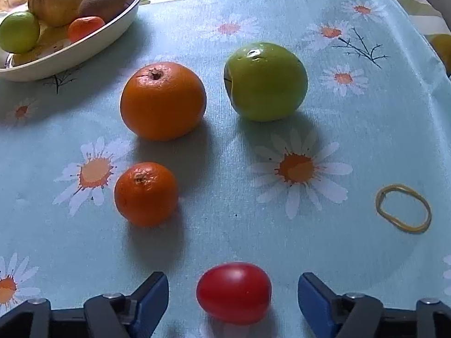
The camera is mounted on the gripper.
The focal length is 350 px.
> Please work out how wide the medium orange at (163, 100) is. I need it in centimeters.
5.7 centimeters
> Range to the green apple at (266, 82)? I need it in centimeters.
19.9 centimeters
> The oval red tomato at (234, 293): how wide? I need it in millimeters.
31 millimeters
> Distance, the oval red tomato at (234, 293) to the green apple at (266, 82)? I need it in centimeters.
12.9 centimeters
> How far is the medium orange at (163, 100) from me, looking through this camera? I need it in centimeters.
20.2 centimeters
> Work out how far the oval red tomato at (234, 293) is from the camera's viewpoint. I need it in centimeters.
12.9 centimeters
